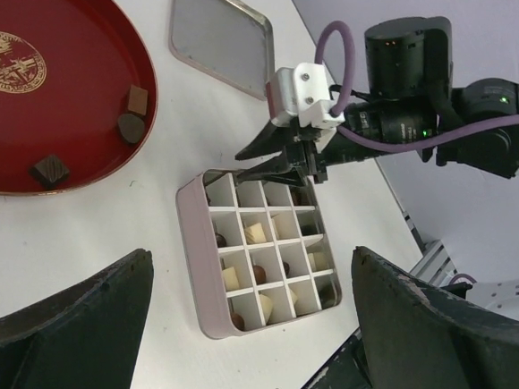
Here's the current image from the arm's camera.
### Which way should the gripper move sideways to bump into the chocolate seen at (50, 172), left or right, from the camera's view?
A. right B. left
B. left

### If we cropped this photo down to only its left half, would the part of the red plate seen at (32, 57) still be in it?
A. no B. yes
B. yes

